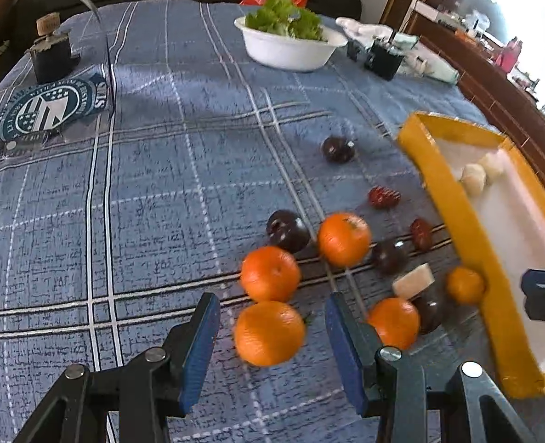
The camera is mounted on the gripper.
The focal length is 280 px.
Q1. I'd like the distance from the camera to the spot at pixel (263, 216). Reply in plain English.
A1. About 20.4 cm from the camera.

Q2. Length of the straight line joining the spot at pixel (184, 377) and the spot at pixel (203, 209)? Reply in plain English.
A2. Just about 14.0 cm.

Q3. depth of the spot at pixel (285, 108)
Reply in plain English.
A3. Roughly 25.6 cm from the viewpoint.

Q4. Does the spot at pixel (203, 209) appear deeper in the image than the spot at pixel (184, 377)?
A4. Yes

